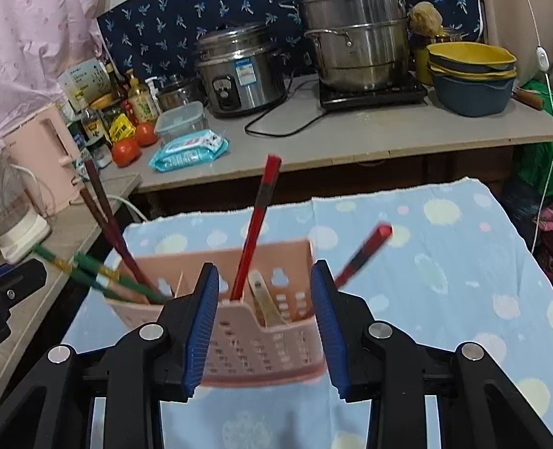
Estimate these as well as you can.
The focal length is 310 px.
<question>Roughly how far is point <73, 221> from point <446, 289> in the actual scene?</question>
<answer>I get 70.6 centimetres.</answer>
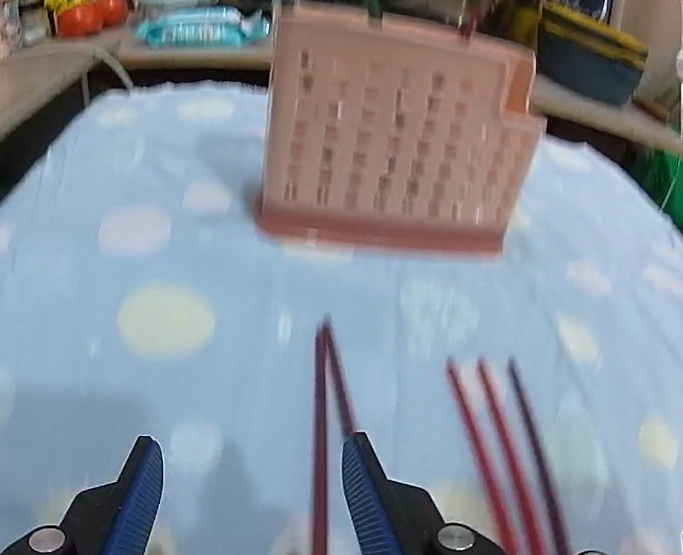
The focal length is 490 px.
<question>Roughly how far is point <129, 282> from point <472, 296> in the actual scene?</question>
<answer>I get 21.6 centimetres.</answer>
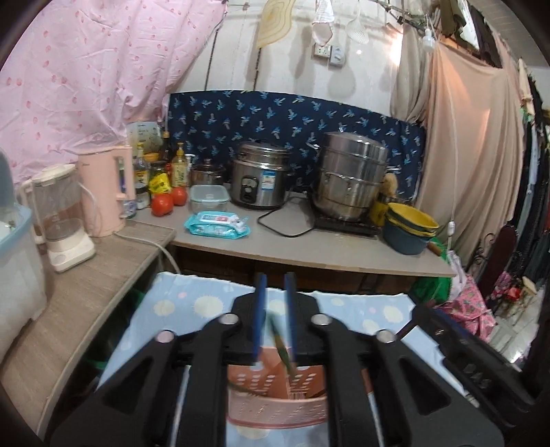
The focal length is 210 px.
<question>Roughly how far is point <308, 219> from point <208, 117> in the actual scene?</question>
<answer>I get 74.2 centimetres.</answer>
